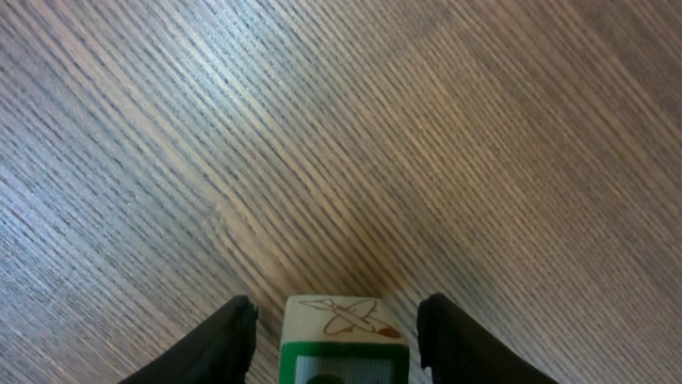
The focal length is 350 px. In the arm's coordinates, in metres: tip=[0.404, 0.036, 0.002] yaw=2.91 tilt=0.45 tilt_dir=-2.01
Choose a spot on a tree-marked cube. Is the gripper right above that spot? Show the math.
Tree-marked cube: pixel (344, 345)
Spot straight below the gripper: (338, 315)
Offset right in the image ~ 0.000 m
Offset up in the image ~ 0.000 m
Image right, in the arm's axes = (cos(yaw), sin(yaw)) = (cos(2.91), sin(2.91)) = (-0.973, 0.230)
Image up, in the arm's axes = (-sin(yaw), cos(yaw)) = (-0.230, -0.973)
Move = offset right * image right + offset up * image up = 0.000 * (-0.973, 0.230) + 0.000 * (-0.230, -0.973) = (0.000, 0.000) m
New position = tip + move = (0.404, 0.036) + (0.000, 0.000) = (0.404, 0.036) m
Distance to move = sqrt(0.000**2 + 0.000**2) = 0.000 m
Lined up (within 0.02 m)? 0.000 < 0.02, so yes
